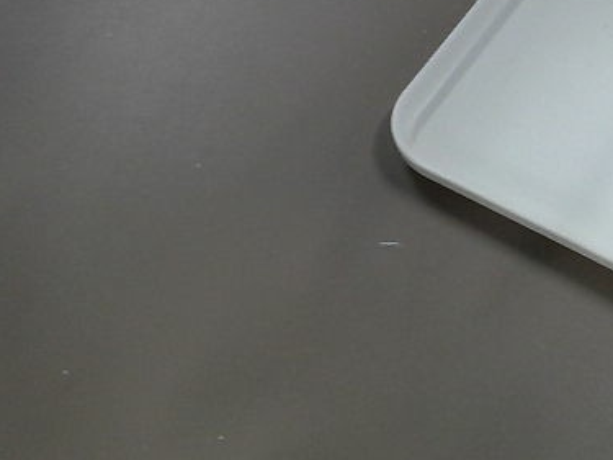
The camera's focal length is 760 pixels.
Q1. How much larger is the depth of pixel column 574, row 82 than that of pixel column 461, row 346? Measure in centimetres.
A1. Close to 5.6 cm.

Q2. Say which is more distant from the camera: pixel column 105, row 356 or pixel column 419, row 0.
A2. Pixel column 419, row 0 is the farther one.

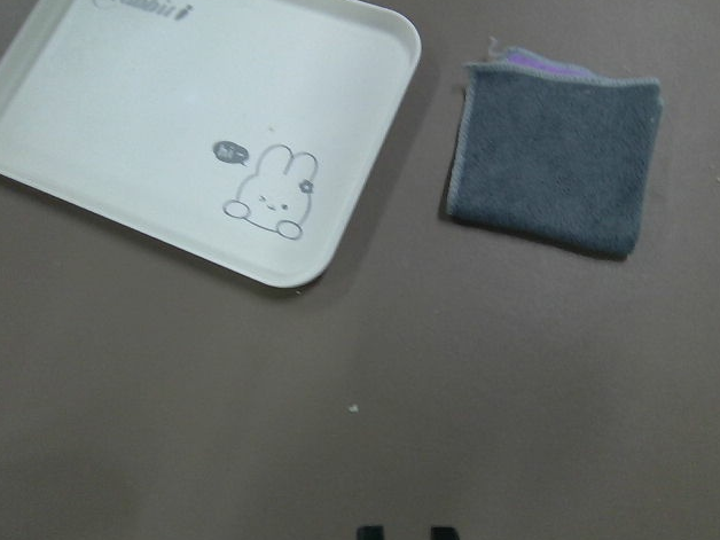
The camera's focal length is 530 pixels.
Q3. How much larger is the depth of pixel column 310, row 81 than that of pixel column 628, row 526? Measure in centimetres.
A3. Close to 9.4 cm.

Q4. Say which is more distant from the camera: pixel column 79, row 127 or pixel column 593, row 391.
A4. Pixel column 79, row 127 is the farther one.

